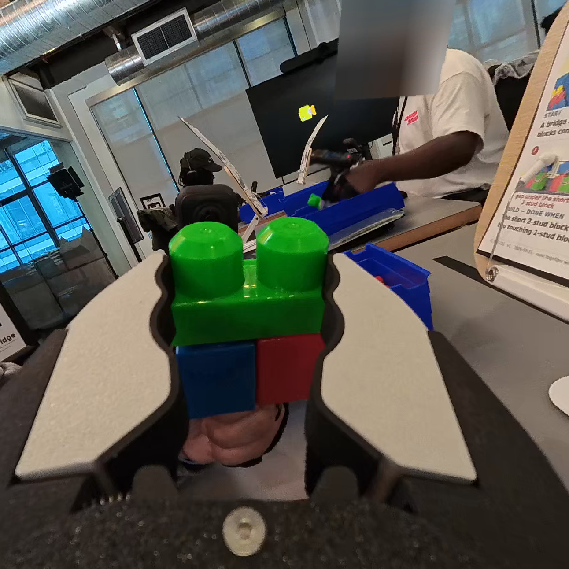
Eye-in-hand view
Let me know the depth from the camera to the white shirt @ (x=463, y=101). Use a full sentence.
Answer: Looking through the camera, the white shirt @ (x=463, y=101) is about 110.5 cm away.
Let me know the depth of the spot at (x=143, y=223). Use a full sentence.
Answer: Looking through the camera, the spot at (x=143, y=223) is about 241.4 cm away.
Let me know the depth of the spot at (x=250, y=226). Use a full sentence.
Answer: Looking through the camera, the spot at (x=250, y=226) is about 141.2 cm away.
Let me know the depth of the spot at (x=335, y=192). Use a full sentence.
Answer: Looking through the camera, the spot at (x=335, y=192) is about 107.8 cm away.
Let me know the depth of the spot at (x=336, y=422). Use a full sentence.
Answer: Looking through the camera, the spot at (x=336, y=422) is about 7.0 cm away.
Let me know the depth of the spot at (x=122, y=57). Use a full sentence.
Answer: Looking through the camera, the spot at (x=122, y=57) is about 392.9 cm away.
